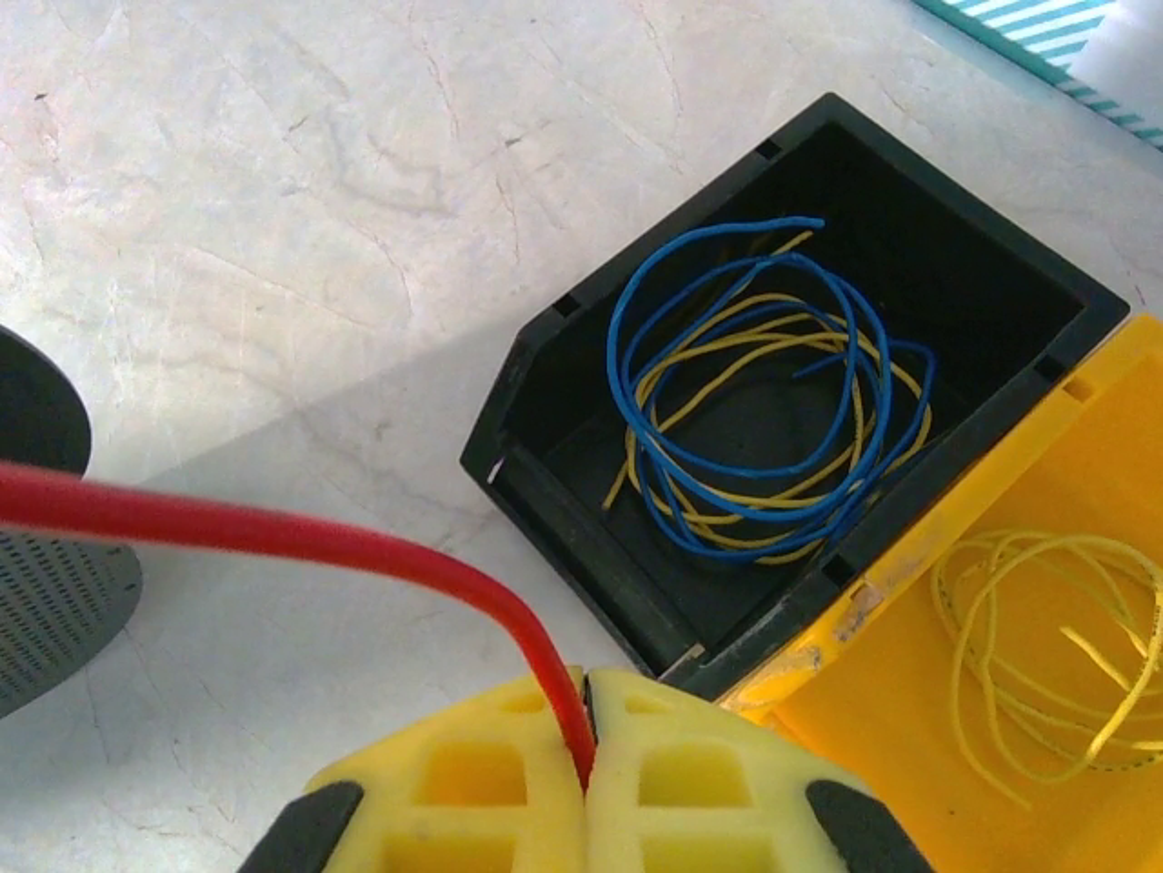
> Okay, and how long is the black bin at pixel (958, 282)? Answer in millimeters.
182 millimeters or so.
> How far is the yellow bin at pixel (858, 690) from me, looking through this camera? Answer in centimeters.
24.8 centimeters, roughly.
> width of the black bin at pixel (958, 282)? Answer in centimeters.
Looks like 11.9 centimeters.
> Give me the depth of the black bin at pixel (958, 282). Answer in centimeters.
Its depth is about 24.0 centimeters.
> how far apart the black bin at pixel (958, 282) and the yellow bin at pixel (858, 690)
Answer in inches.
Straight line: 5.7 inches.
